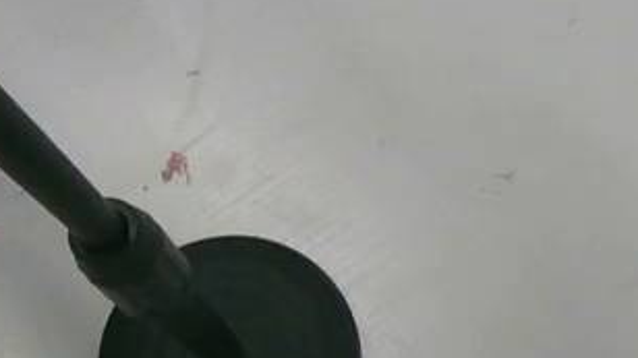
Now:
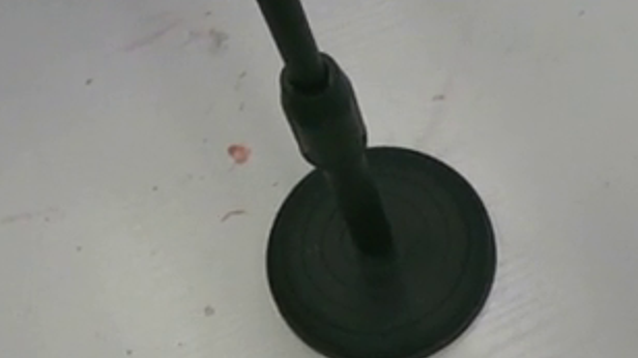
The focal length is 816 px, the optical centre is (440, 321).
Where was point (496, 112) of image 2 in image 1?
[256, 81]
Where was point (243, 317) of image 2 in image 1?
[9, 342]
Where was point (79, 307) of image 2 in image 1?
out of view
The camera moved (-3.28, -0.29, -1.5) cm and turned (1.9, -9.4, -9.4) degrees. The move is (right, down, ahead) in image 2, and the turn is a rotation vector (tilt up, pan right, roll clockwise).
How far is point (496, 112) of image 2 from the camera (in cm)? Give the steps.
Same point in image 1: (256, 81)
Lens distortion: small
Corrected for the turn = (256, 81) rotated by (-1.9, 9.4, 9.4) degrees = (431, 99)
Disparity in x = 431 - 496 = -65 px
Pixels from centre = 431 - 440 = -9 px
Depth = (focal length · move right - pixels from centre · move ahead) / disparity = (816 · (-3.28) - (-9) · (-1.5)) / (-65) = (-2676.48 - 13.5) / (-65) = -2689.98 / (-65) = 41.4 cm
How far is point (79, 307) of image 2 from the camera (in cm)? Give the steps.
Same point in image 1: out of view, so can't triangulate
Estimated depth ≈ 40.2 cm
